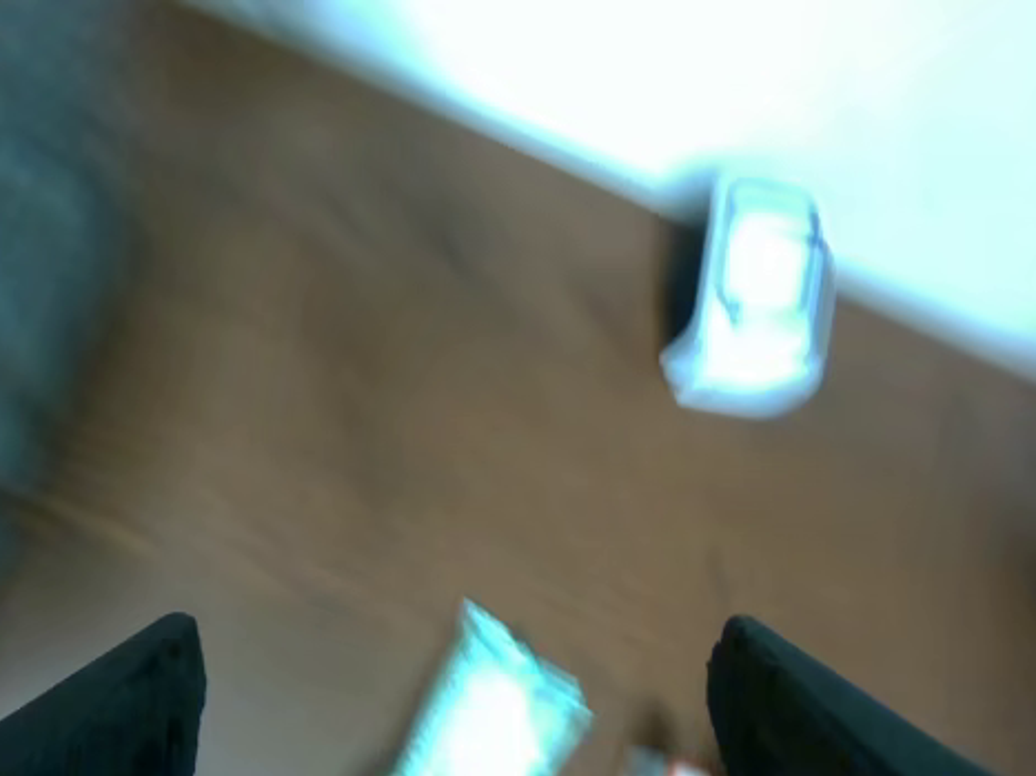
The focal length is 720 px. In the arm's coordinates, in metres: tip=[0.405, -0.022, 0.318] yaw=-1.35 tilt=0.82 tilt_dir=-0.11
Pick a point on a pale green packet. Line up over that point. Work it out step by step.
Pale green packet: pixel (502, 721)
Spot straight below the gripper: (254, 631)
Gap right in the image: about 0.136 m
Gap up in the image: about -0.048 m
Image right, in the arm's axes = (cos(yaw), sin(yaw)) = (cos(-1.35), sin(-1.35)) = (0.219, -0.976)
Image up, in the arm's axes = (-sin(yaw), cos(yaw)) = (0.976, 0.219)
Move = gap right * image right + gap up * image up = 0.136 * (0.219, -0.976) + (-0.048) * (0.976, 0.219) = (-0.017, -0.143) m
Goal = tip + move = (0.405, -0.022) + (-0.017, -0.143) = (0.388, -0.165) m
Length of the move = sqrt((-0.017)^2 + (-0.143)^2) = 0.144 m
Already lined up (within 0.02 m)? 0.144 >= 0.02, so no
